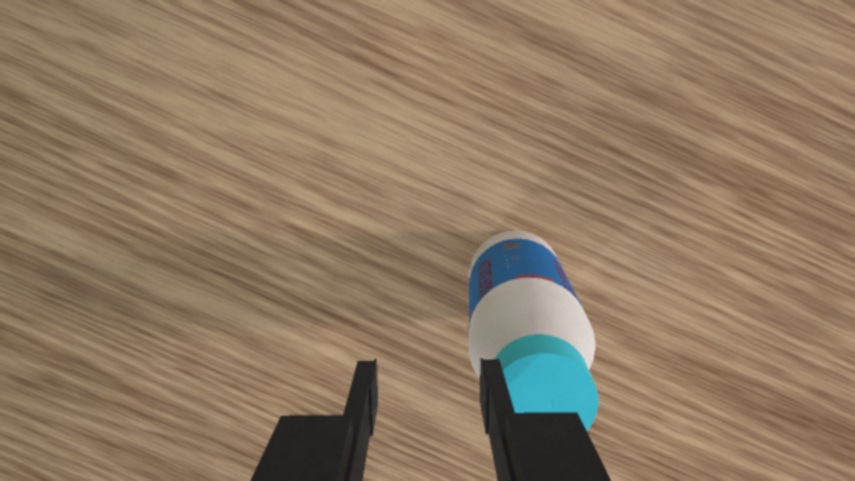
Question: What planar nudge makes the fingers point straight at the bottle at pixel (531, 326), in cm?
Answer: Right by 3.1 centimeters, then up by 0.8 centimeters.

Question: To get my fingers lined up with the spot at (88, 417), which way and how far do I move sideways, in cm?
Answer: Left by 18.2 centimeters.

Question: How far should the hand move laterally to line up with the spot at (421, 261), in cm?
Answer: Left by 0.3 centimeters.

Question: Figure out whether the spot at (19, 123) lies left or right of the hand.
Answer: Left.

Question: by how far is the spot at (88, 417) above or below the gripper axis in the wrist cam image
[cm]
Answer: Down by 9.0 centimeters.

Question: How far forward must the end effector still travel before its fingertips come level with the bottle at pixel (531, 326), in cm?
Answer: Roughly 2.1 centimeters.

